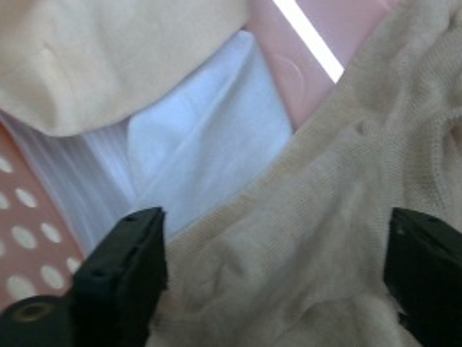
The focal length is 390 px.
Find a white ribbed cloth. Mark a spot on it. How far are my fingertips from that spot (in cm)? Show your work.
Where the fingertips would meet: at (272, 232), depth ≈ 11.2 cm
White ribbed cloth: at (204, 149), depth ≈ 12.8 cm
Forward = object depth − fingertip depth = 12.8 − 11.2 = 1.6 cm
Right of the fingertips ≈ -2.1 cm
Down from the fingertips ≈ -2.7 cm
Total distance = √(forward² + right² + down²) = √(1.6² + (-2.1)² + (-2.7)²) = 3.8 cm
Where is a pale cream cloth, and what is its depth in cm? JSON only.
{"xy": [87, 52], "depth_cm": 13.0}
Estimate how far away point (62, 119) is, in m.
0.127
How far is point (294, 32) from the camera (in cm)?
15.1
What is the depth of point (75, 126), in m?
0.127
